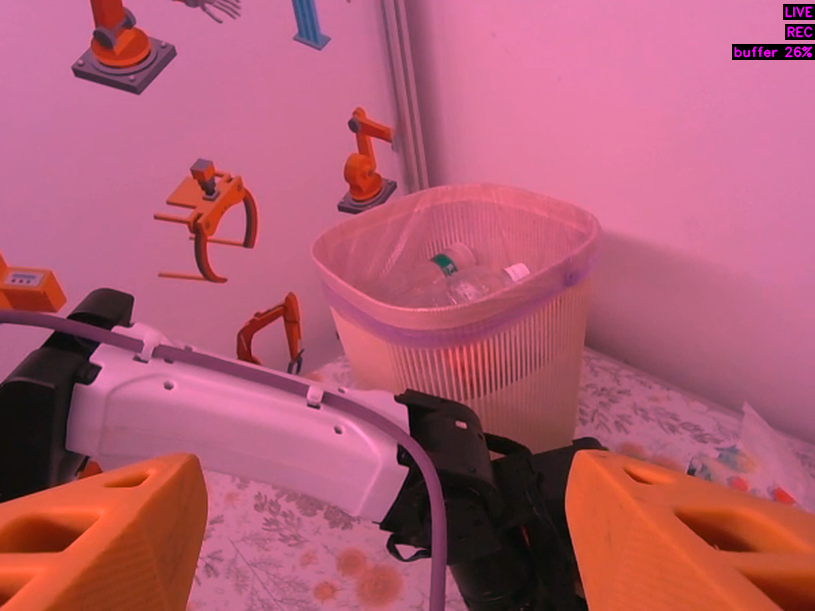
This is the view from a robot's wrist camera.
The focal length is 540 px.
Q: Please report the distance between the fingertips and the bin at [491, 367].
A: 37.2 cm
